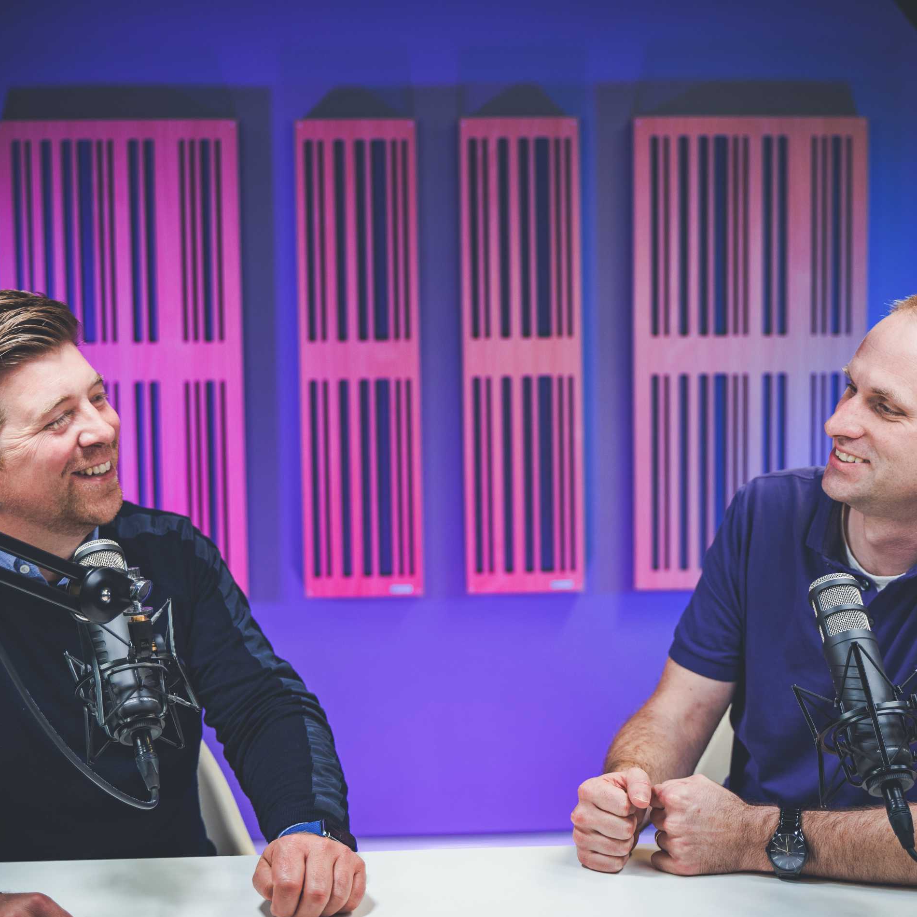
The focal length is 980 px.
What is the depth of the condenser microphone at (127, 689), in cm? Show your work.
Edges: (130, 566), (146, 808)
Physical span across the line of sight ≈ 25.4 cm
Apparent span = sqrt((146 - 130)^2 + (808 - 566)^2) = 243 px
Depth = focal length * physical span / apparent span = 980 * 25.4 / 243 = 102.4 cm
